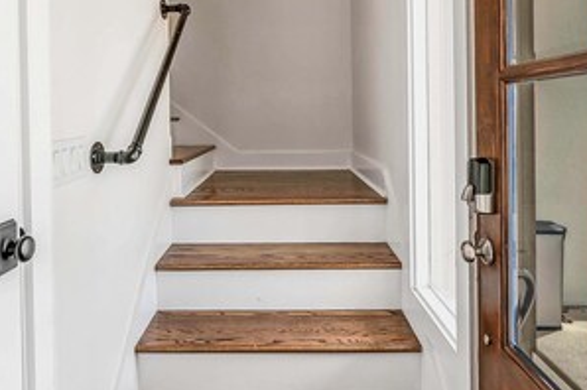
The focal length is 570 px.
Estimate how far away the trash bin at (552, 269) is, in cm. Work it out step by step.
Opposite edges: (551, 221), (546, 331)
Real size ~ 19.0 cm
Size in pixels = sqrt((551 - 546)**2 + (331 - 221)**2) = 110 px
Distance from the camera = focal length * real size / size in pixels = 570 * 19.0 / 110 = 98.5 cm
